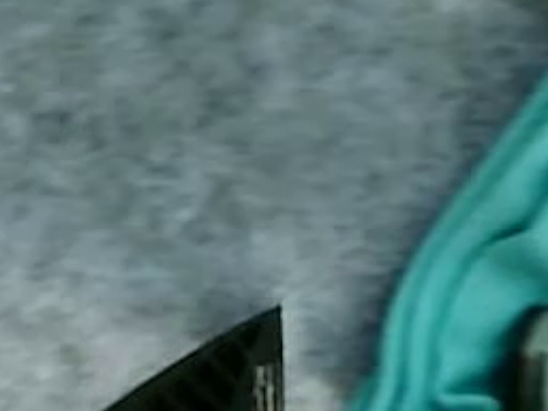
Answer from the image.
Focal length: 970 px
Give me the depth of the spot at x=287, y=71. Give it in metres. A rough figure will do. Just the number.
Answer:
0.10
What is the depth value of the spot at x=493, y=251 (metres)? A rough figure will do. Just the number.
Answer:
0.11
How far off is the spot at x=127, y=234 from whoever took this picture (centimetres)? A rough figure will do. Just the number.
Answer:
11
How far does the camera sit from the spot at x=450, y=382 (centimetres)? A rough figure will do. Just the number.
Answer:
11
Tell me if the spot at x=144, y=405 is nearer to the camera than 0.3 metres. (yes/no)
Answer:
Yes
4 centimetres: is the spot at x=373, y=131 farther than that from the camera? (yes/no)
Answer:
Yes
